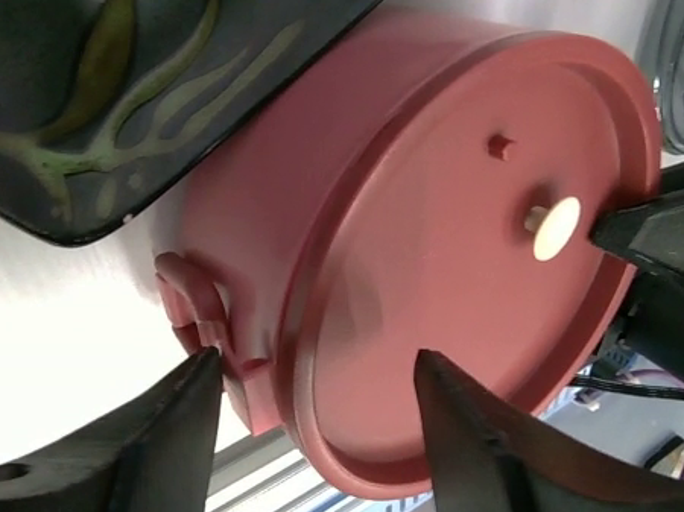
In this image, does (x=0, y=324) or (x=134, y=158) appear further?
(x=0, y=324)

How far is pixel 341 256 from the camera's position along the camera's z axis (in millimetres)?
128

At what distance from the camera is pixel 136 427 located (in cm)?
9.1

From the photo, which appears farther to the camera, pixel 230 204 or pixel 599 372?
pixel 599 372

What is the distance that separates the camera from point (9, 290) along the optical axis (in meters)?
0.17

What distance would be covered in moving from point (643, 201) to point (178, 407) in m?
0.17

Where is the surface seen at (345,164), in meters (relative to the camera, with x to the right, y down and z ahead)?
(0.001, -0.020, 0.131)

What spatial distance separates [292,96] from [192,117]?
0.03 m

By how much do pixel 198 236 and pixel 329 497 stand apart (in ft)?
0.70

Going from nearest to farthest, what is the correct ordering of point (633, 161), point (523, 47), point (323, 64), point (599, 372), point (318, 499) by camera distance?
point (523, 47)
point (323, 64)
point (633, 161)
point (318, 499)
point (599, 372)

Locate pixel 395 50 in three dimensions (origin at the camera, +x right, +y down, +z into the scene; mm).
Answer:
(13, -51, 150)

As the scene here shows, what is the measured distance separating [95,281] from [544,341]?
0.16m

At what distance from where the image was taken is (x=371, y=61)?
0.15 metres

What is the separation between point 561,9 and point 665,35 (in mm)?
67

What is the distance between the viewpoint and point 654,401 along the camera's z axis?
0.59m

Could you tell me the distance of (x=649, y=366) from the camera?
0.45m

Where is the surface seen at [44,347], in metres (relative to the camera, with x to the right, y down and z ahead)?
(-0.092, 0.028, 0.179)

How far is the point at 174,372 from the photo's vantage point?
122 mm

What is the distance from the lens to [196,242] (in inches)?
6.48

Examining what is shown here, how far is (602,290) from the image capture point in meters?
0.23

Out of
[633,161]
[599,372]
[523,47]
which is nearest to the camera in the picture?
[523,47]

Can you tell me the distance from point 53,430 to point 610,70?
0.20 meters

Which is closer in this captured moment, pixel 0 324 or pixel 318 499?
pixel 0 324
